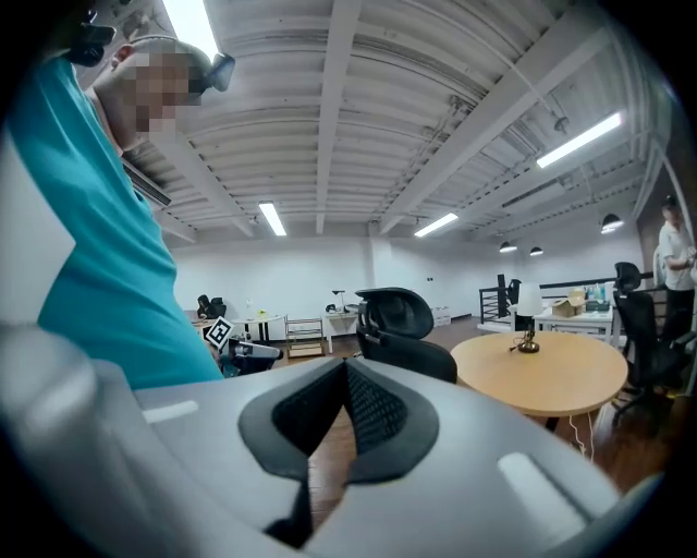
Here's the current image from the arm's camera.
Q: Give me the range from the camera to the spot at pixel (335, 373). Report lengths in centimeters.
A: Looks like 9.7 cm.
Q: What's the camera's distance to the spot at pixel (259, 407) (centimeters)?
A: Its depth is about 5.2 cm.
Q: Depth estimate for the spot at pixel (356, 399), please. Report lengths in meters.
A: It's roughly 0.091 m from the lens.
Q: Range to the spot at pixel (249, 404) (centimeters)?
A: Somewhere near 5.2 cm.
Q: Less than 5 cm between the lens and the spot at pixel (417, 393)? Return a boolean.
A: false
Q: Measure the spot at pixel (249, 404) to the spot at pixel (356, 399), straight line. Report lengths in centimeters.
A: Approximately 6.7 cm.
